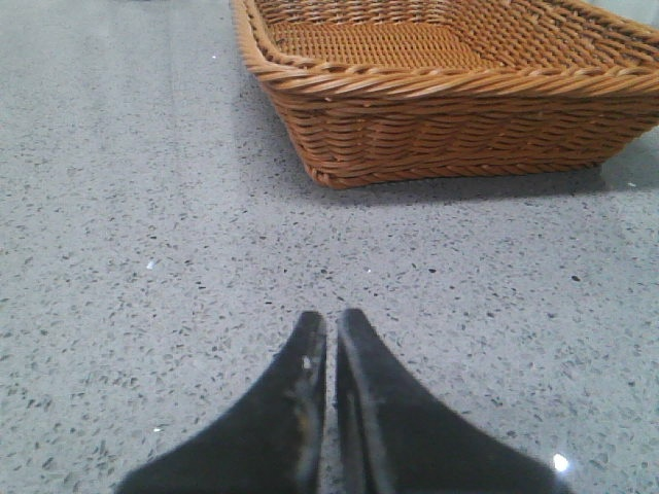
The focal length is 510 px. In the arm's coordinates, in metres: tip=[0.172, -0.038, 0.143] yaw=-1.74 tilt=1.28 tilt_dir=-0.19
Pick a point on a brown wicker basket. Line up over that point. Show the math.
Brown wicker basket: at (387, 90)
Where the gripper would land: (313, 463)
Error right in the image ≈ 0.021 m
Error up in the image ≈ 0.119 m
Image right, in the arm's axes = (cos(yaw), sin(yaw)) = (cos(-1.74), sin(-1.74)) = (-0.168, -0.986)
Image up, in the arm's axes = (-sin(yaw), cos(yaw)) = (0.986, -0.168)
Move = error right × image right + error up × image up = 0.021 × (-0.168, -0.986) + 0.119 × (0.986, -0.168) = (0.114, -0.041) m
Goal = tip + move = (0.172, -0.038) + (0.114, -0.041) = (0.286, -0.079) m
Distance to move = √(0.114² + (-0.041)²) = 0.121 m
Lined up to begin with (within 0.02 m)? 0.121 ≥ 0.02, so no
